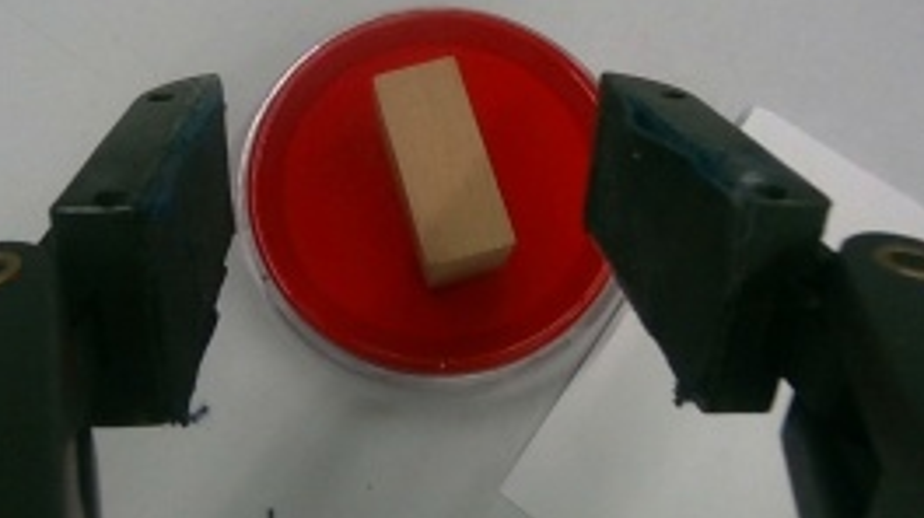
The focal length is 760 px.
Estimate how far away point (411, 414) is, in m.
0.15
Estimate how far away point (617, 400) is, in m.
0.15
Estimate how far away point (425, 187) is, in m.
0.12
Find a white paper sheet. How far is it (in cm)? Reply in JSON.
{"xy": [652, 481], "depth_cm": 14.4}
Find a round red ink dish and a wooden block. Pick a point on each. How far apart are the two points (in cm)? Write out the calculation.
Round red ink dish: pixel (330, 246), depth ~ 14.8 cm
Wooden block: pixel (446, 173), depth ~ 12.6 cm
Difference across the image ~ 2.5 cm
Depth difference = 14.8 - 12.6 = 2.2 cm
Total distance = sqrt(difference across the image**2 + depth difference**2) = sqrt(2.5**2 + 2.2**2) = 3.3 cm
